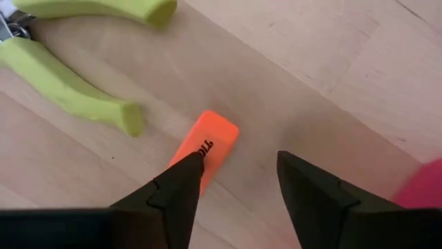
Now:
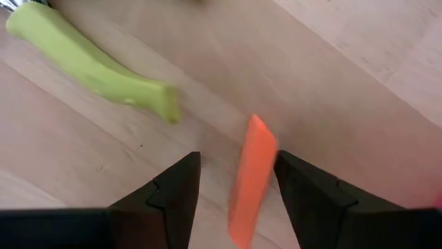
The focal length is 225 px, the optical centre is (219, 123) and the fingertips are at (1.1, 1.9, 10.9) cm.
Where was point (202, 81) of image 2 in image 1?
[165, 100]
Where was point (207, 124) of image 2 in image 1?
[171, 137]
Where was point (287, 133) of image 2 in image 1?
[243, 147]
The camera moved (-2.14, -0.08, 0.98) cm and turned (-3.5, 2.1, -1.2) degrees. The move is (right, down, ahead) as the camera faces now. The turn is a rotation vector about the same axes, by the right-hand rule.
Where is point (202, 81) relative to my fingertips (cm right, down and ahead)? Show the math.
Same point in image 1: (165, 100)
Lens distortion: small
With the camera's turn undone = (165, 100) rotated by (3.5, -2.1, 1.2) degrees = (156, 84)
Shift in x = 156 - 202 = -46 px
Pixels from centre = 156 - 219 = -63 px
Depth = (focal length * move right - pixels from centre * move ahead) / shift = (225 * (-2.14) - (-63) * 0.98) / (-46) = (-481.5 - (-61.74)) / (-46) = -419.76 / (-46) = 9.1 cm
Right of the camera = (x - centre x) * depth / focal length = (202 - 219) * 9.1 / 225 = -0.7 cm
Down from the camera = (y - centre y) * depth / focal length = (81 - 123) * 9.1 / 225 = -1.7 cm
From the fingertips = (right, down, depth) - fingertips = (-0.7, -1.7, 9.1) - (1.1, 1.9, 10.9) = (-1.8, -3.6, -1.8) cm
Would the fingertips close on that exact spot? no
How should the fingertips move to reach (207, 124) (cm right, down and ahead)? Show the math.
Same point in image 1: (171, 137)
Lens distortion: small
With the camera's turn undone = (171, 137) rotated by (3.5, -2.1, 1.2) degrees = (162, 122)
Shift in x = 162 - 207 = -45 px
Pixels from centre = 162 - 219 = -57 px
Depth = (focal length * move right - pixels from centre * move ahead) / shift = (225 * (-2.14) - (-57) * 0.98) / (-45) = (-481.5 - (-55.86)) / (-45) = -425.64 / (-45) = 9.5 cm
Right of the camera = (x - centre x) * depth / focal length = (207 - 219) * 9.5 / 225 = -0.5 cm
Down from the camera = (y - centre y) * depth / focal length = (124 - 123) * 9.5 / 225 = 0.0 cm
From the fingertips = (right, down, depth) - fingertips = (-0.5, 0.0, 9.5) - (1.1, 1.9, 10.9) = (-1.6, -1.9, -1.4) cm
Would the fingertips close on that exact spot? no
